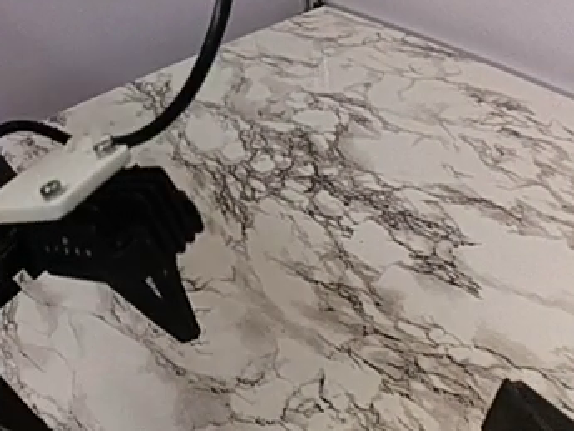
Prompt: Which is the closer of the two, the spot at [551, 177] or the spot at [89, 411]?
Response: The spot at [89, 411]

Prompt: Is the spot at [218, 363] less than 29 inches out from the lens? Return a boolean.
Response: True

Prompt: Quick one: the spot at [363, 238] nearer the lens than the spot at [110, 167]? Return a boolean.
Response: False

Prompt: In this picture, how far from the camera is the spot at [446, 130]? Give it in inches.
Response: 23.3 inches

